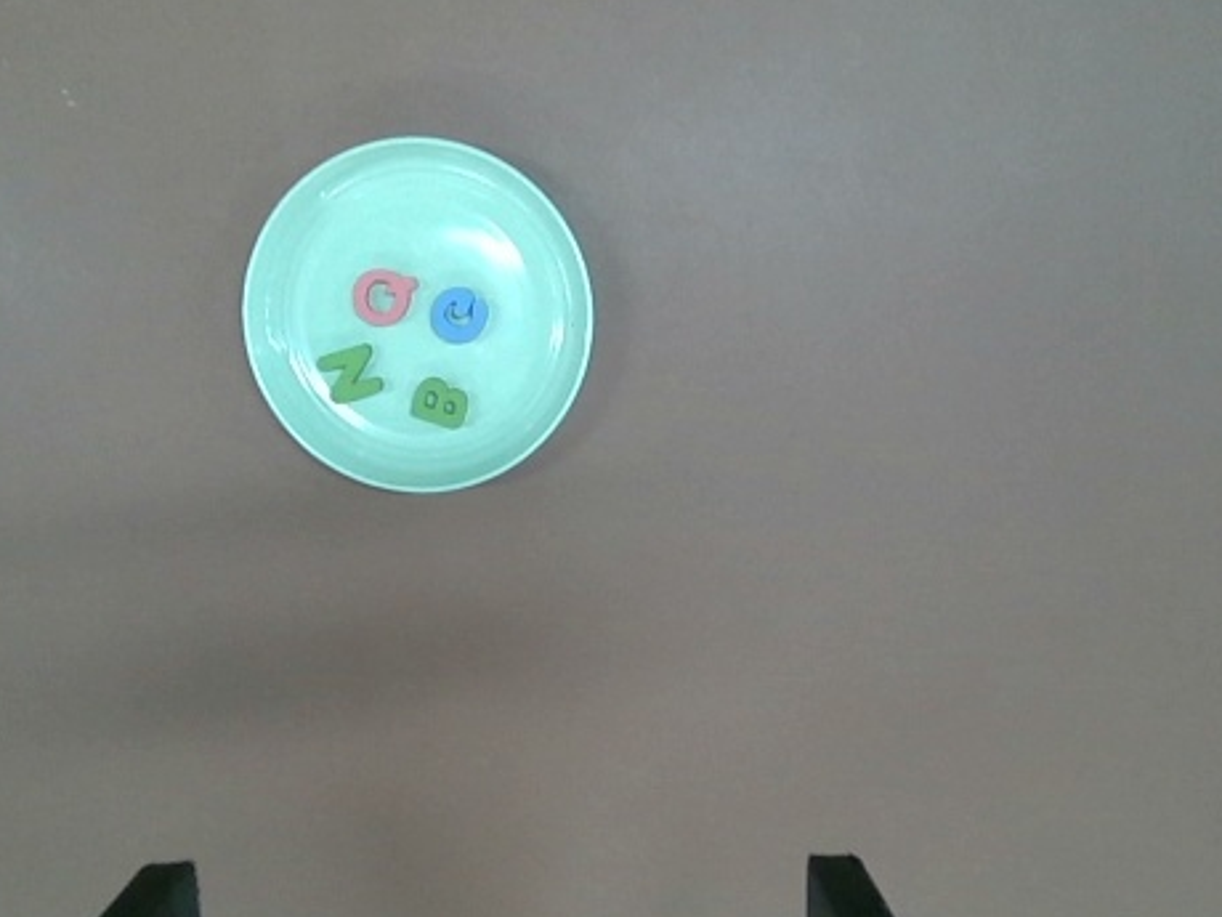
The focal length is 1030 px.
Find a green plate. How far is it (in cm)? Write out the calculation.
Location: (415, 309)
Opposite edges: (418, 139), (418, 490)
Size in pixels = 490 - 139 = 351 px
Actual size ~ 19.7 cm
Depth = focal length * actual size / size in pixels = 1030 * 19.7 / 351 = 57.8 cm
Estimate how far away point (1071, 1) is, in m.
0.57
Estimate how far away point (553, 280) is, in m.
0.59
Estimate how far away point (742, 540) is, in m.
0.63
